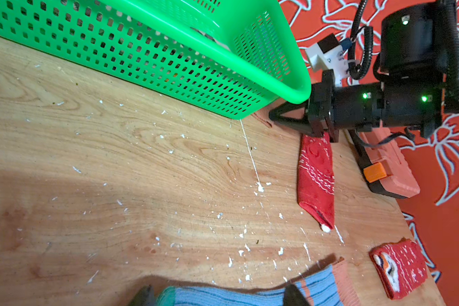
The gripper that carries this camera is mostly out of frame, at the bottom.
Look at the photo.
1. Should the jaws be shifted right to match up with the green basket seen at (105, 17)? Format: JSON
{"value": false}
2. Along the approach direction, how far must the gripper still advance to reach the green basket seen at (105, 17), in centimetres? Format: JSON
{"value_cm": 13.1}
